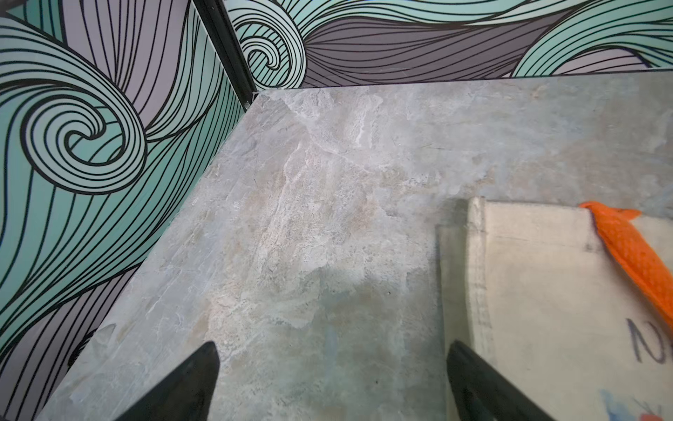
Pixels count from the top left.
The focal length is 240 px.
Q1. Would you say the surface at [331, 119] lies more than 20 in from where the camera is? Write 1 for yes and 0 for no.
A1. 0

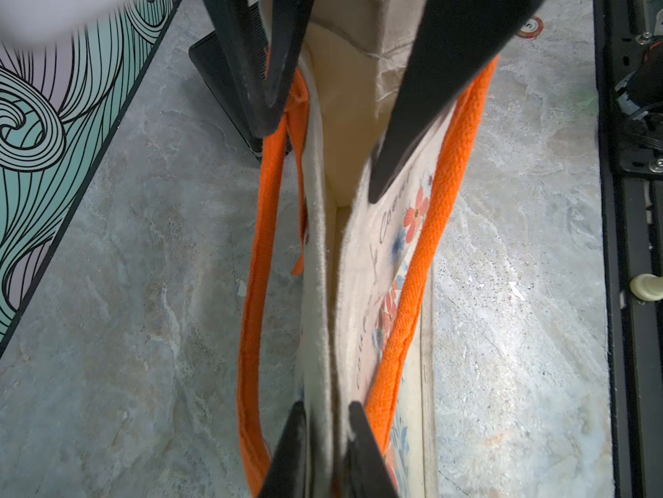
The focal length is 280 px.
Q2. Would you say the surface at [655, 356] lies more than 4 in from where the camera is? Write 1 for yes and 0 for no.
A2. 1

